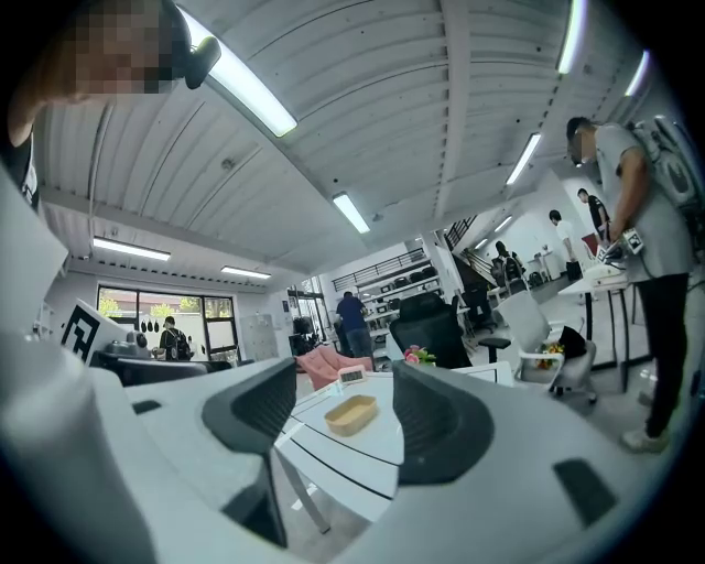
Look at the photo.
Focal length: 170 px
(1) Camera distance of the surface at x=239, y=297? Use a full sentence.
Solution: Relative to the camera, the surface at x=239, y=297 sits at a depth of 4.36 metres.
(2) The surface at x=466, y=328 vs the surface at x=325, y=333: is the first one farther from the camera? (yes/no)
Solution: no
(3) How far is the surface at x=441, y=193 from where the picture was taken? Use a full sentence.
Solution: From the lens, the surface at x=441, y=193 is about 2.70 metres away.
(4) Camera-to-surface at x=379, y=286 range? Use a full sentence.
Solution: From where the picture was taken, the surface at x=379, y=286 is about 3.66 metres away.
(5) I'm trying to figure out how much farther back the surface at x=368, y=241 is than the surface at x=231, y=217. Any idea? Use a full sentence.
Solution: With the surface at x=231, y=217 set to zero depth, the surface at x=368, y=241 sits at 2.10 metres.
